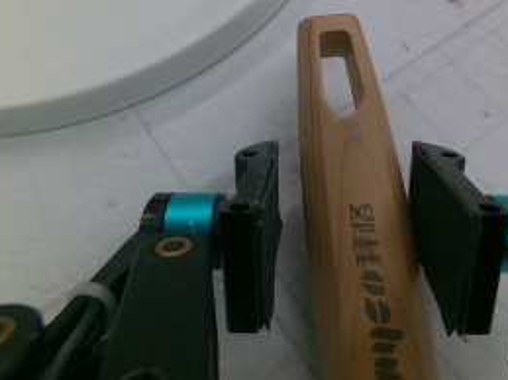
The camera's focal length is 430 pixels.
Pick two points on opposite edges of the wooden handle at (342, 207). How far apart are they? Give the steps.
Real size ≈ 1.9 cm
Opposite edges: (304, 212), (405, 200)
Apparent size = √((405 - 304)² + (212 - 200)²) = 102 px
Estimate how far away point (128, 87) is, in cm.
11.7
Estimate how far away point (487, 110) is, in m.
0.123
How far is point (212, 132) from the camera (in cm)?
11.9
